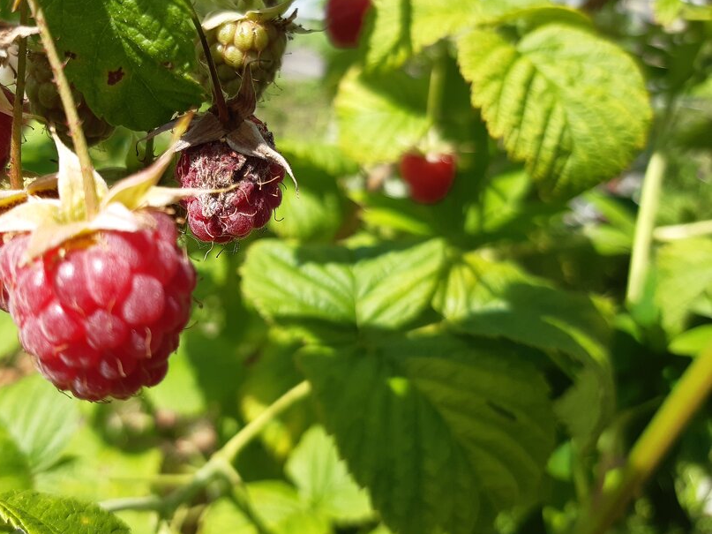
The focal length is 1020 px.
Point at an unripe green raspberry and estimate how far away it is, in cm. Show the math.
Location: (52, 102)
Edges: (27, 71), (101, 141)
Span in pixels = sqrt((101 - 27)**2 + (141 - 71)**2) = 102 px
True span ~ 1.3 cm
Depth = focal length * true span / span in pixels = 1020 * 1.3 / 102 = 13.0 cm
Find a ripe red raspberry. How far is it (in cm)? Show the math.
Location: (102, 308)
Edges: (19, 330), (195, 282)
Span in pixels = sqrt((195 - 19)**2 + (330 - 282)**2) = 182 px
True span ~ 1.9 cm
Depth = focal length * true span / span in pixels = 1020 * 1.9 / 182 = 10.6 cm
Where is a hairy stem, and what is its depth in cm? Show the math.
Location: (213, 462)
Edges: (108, 510), (308, 394)
Span in pixels = sqrt((308 - 108)**2 + (510 - 394)**2) = 231 px
True span ~ 4.3 cm
Depth = focal length * true span / span in pixels = 1020 * 4.3 / 231 = 19.0 cm
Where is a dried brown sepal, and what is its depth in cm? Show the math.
Location: (236, 130)
Edges: (198, 117), (289, 163)
Span in pixels = sqrt((289 - 198)**2 + (163 - 117)**2) = 102 px
True span ~ 1.3 cm
Depth = focal length * true span / span in pixels = 1020 * 1.3 / 102 = 13.0 cm
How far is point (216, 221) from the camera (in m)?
0.124
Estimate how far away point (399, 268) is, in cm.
19.0
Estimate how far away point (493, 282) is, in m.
0.190
